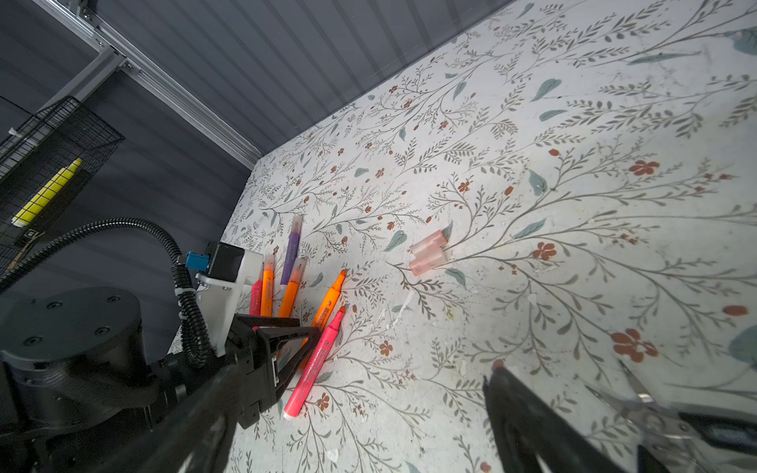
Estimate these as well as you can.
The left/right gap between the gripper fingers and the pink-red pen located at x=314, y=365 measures 60 mm left.
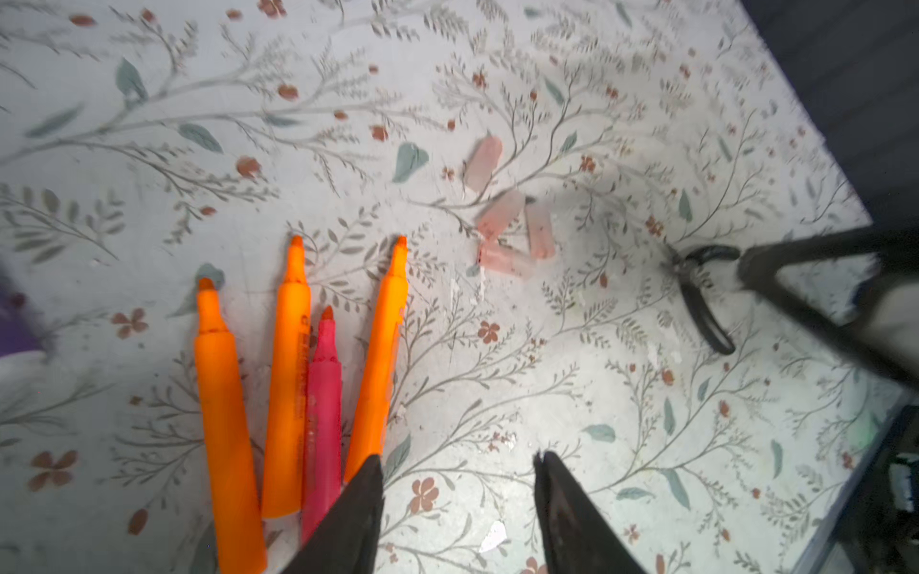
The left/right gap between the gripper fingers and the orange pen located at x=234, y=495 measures 87 mm left.
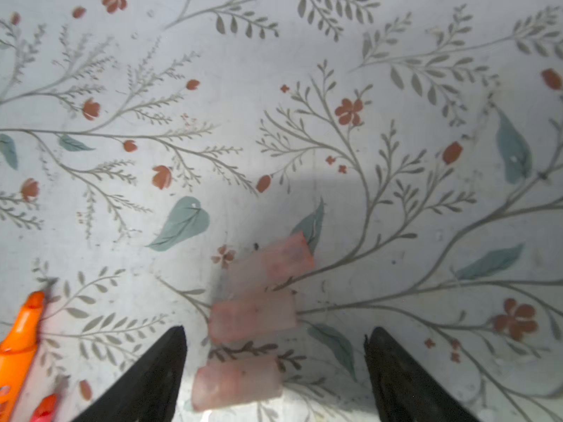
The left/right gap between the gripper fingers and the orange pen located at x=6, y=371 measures 128 mm left.
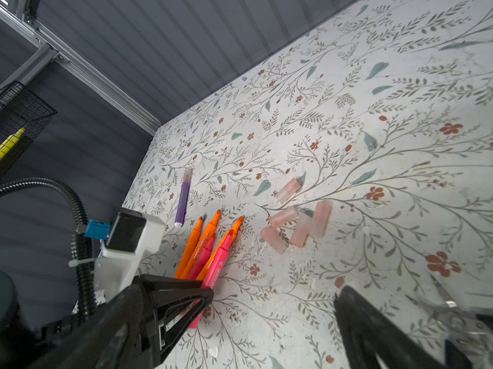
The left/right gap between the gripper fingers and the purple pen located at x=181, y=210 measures 124 mm left.
